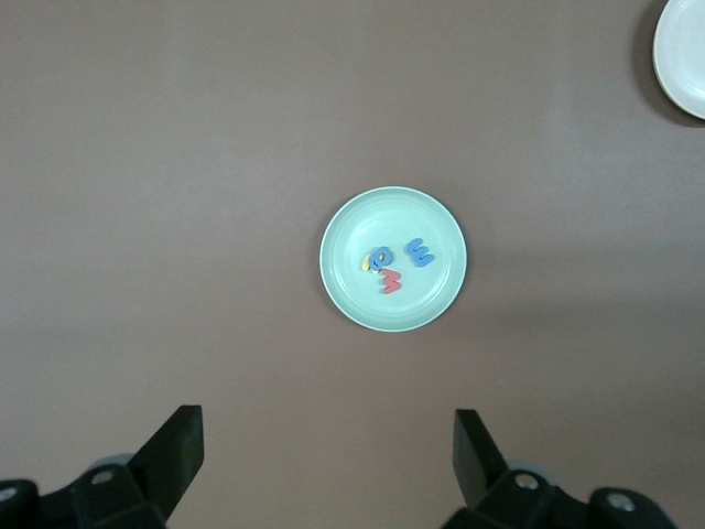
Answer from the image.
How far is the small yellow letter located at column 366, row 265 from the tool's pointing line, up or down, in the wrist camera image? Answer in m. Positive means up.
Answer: 0.029
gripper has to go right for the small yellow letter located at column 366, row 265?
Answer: Yep.
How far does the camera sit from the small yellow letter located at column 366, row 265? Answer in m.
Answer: 0.603
